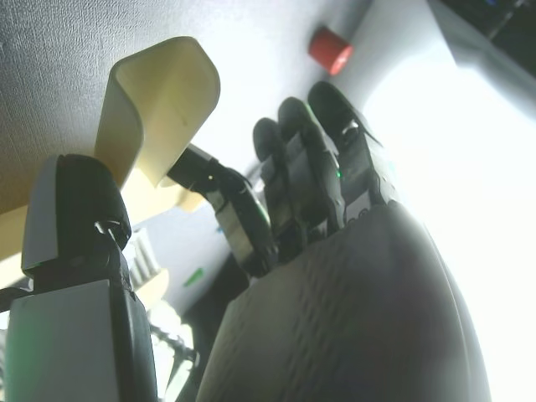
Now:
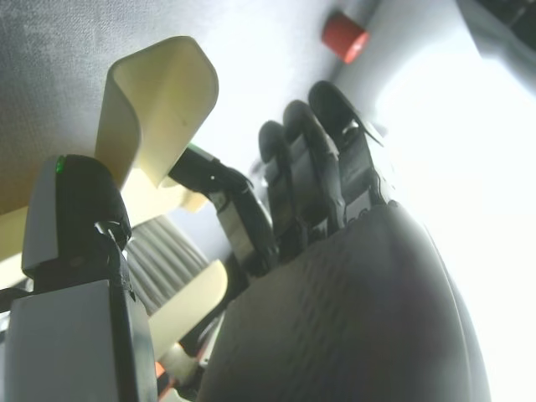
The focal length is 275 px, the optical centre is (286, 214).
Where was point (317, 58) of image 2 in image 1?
[305, 70]
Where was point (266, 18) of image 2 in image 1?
[255, 35]
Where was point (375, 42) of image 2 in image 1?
[359, 55]
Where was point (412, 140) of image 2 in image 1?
[398, 146]
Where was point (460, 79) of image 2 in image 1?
[440, 87]
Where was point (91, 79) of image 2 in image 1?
[93, 95]
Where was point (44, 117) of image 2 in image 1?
[49, 130]
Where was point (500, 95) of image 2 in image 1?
[478, 102]
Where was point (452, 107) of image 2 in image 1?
[434, 114]
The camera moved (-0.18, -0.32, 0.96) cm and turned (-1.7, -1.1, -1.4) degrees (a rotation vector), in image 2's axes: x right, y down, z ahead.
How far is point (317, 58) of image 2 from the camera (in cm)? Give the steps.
Match in image 1: (305, 70)
Lens distortion: small
Without the rotation = (305, 70) rotated by (1.7, 1.1, 1.4) degrees = (314, 60)
Disparity in x = 314 - 317 = -3 px, too small to triangulate
Estimated depth ≈ 27.4 cm
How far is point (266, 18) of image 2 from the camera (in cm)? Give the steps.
Match in image 1: (255, 35)
Lens distortion: small
Without the rotation = (255, 35) rotated by (1.7, 1.1, 1.4) degrees = (264, 23)
Disparity in y = 23 - 18 = 5 px, too small to triangulate
Estimated depth ≈ 17.7 cm
